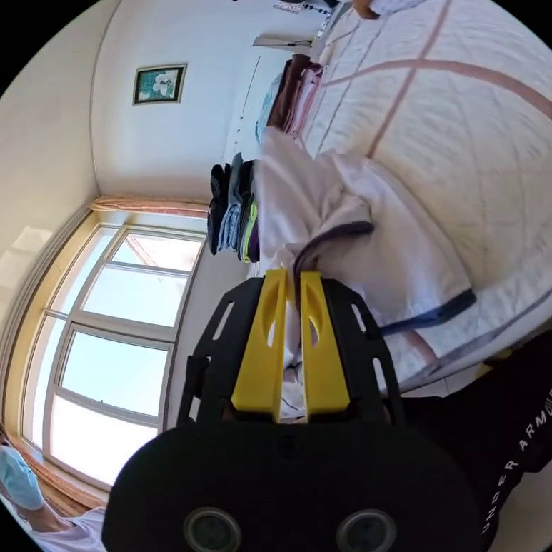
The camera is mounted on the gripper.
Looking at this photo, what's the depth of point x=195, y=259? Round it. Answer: 2.07 meters.
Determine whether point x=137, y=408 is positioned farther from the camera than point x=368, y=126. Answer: Yes.
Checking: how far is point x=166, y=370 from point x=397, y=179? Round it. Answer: 1.68 meters.
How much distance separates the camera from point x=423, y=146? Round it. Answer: 0.10 meters.
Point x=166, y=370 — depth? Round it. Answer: 1.29 meters.
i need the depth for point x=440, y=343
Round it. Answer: 0.11 meters.
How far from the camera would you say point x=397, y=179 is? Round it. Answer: 0.12 meters.
